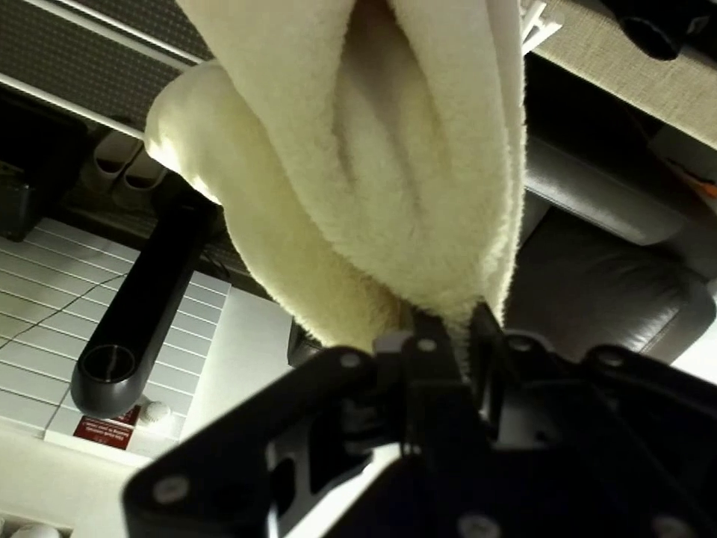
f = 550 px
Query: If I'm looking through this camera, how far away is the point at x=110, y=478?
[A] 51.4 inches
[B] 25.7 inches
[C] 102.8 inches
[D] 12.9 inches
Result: A
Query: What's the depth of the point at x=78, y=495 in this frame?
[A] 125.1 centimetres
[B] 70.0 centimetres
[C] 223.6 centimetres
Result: A
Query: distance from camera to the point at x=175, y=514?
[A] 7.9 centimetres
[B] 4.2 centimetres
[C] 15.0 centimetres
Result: A
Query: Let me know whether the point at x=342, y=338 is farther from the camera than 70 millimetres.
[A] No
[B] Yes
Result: B
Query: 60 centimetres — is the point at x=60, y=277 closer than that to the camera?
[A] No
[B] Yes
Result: A
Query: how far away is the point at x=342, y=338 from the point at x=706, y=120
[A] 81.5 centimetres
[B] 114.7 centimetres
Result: B
